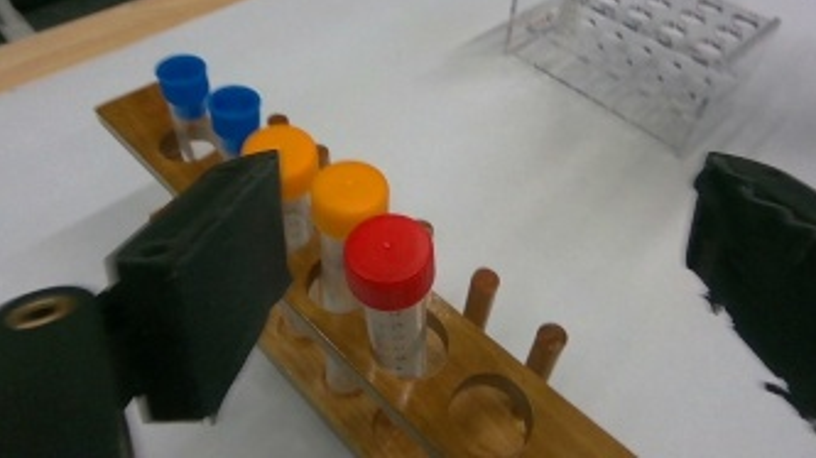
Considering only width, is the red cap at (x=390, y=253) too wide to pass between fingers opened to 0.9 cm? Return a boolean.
true
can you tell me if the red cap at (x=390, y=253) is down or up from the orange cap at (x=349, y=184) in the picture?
down
